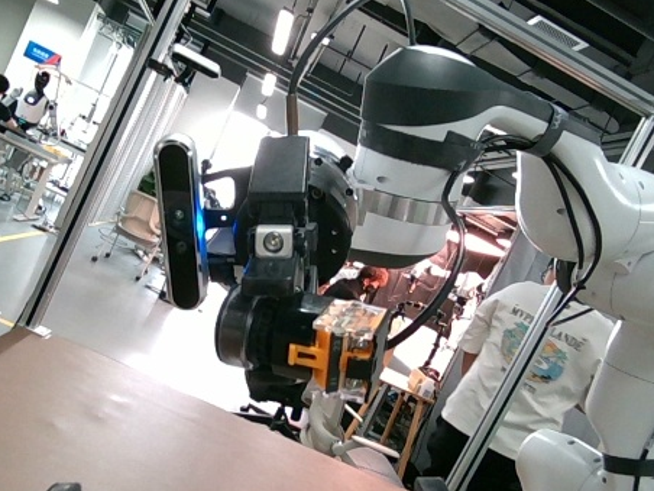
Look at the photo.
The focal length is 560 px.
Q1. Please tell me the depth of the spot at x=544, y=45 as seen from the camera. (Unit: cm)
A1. 137.9 cm.

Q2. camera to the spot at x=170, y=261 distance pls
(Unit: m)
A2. 0.353 m.

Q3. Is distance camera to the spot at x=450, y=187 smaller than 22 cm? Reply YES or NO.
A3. NO.

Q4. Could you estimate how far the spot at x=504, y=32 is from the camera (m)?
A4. 1.377 m.

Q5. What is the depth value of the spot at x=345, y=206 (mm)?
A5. 384 mm.

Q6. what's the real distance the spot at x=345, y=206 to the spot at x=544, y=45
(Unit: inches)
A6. 47.1 in.

